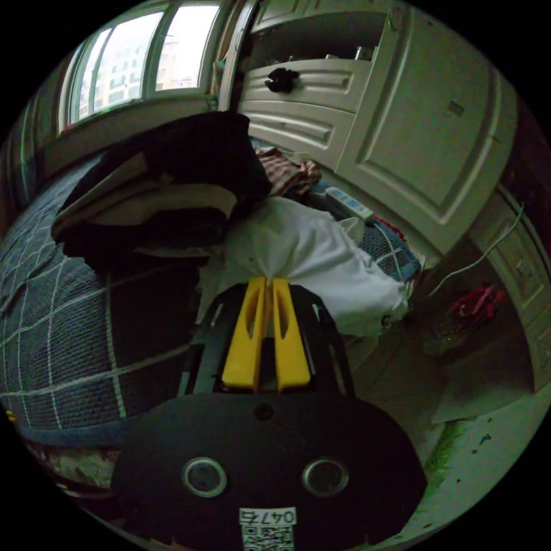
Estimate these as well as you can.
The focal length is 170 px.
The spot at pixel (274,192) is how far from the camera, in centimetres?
48.8 centimetres.
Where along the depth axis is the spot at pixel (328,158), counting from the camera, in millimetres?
678 millimetres.
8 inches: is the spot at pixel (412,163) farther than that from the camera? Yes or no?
Yes.
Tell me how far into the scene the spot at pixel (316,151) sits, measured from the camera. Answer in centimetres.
70.4 centimetres.
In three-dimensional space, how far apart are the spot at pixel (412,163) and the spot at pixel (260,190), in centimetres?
56.9 centimetres.
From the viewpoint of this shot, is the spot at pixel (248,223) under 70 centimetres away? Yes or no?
Yes.
